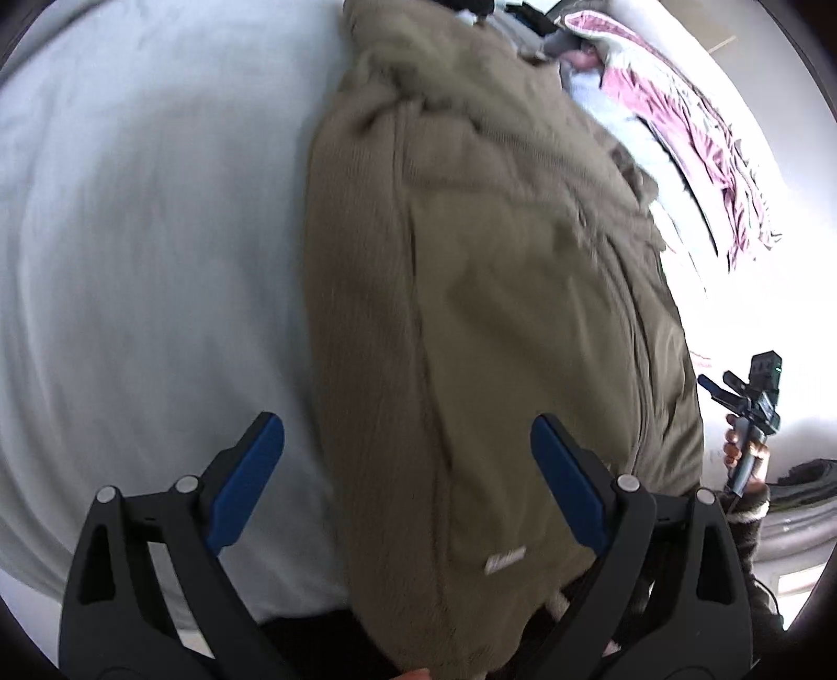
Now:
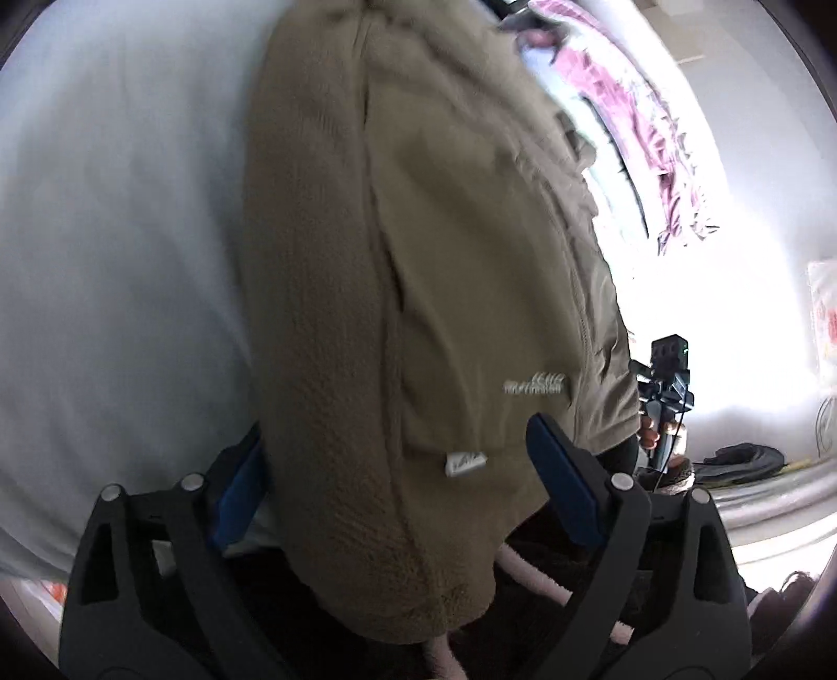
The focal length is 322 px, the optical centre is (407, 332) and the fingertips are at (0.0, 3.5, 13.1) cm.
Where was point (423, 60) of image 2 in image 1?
[467, 144]
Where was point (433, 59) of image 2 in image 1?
[478, 135]
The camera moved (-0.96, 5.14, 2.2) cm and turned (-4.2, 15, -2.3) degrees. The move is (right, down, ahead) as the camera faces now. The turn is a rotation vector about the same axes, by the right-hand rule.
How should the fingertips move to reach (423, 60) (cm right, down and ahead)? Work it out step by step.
Match in image 1: (467, 144)
Lens distortion: too large to triangulate
Depth by eye ~ 15.8 cm
Right of the camera ~ 1.1 cm
Down from the camera ~ -18.2 cm
From the fingertips = (right, down, depth) - fingertips = (1.1, -18.2, 15.8) - (0.0, 3.5, 13.1) = (1.1, -21.7, 2.7) cm
If I closed now, would that point be between the fingertips? no
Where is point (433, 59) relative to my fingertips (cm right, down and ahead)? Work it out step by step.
Match in image 1: (478, 135)
Lens distortion: too large to triangulate
Depth by eye ~ 16.9 cm
Right of the camera ~ 1.9 cm
Down from the camera ~ -19.8 cm
From the fingertips = (right, down, depth) - fingertips = (1.9, -19.8, 16.9) - (0.0, 3.5, 13.1) = (1.9, -23.3, 3.8) cm
If I closed now, would that point be between the fingertips? no
